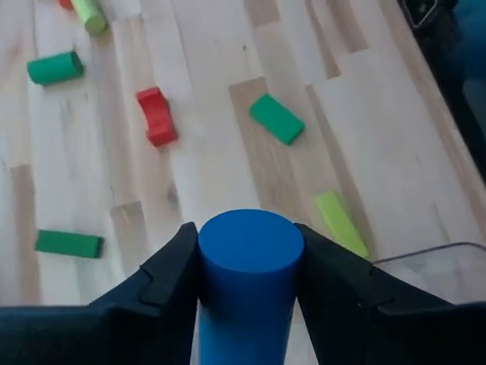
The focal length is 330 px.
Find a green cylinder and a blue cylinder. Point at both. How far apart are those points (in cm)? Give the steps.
Green cylinder: at (56, 69), depth ≈ 41.4 cm
Blue cylinder: at (252, 244), depth ≈ 9.0 cm
Gap in the image plane ≈ 26.7 cm
Depth gap = 41.4 - 9.0 = 32.4 cm
Straight-line distance = √(gap in the image plane² + depth gap²) = √(26.7² + 32.4²) = 42.0 cm
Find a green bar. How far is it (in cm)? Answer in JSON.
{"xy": [56, 242], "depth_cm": 36.6}
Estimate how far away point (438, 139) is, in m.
0.35
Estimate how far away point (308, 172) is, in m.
0.36
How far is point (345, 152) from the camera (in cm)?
36.5
